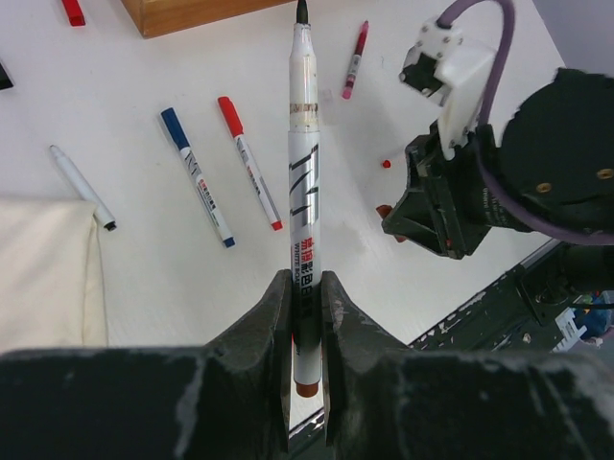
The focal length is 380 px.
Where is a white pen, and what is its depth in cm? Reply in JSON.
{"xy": [64, 163], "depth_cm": 30.2}
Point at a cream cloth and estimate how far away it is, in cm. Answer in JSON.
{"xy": [52, 294], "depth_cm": 27.2}
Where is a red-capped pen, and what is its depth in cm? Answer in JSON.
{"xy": [355, 64], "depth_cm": 43.6}
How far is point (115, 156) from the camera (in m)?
0.323
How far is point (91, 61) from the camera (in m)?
0.332
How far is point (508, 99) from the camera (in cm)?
54.2
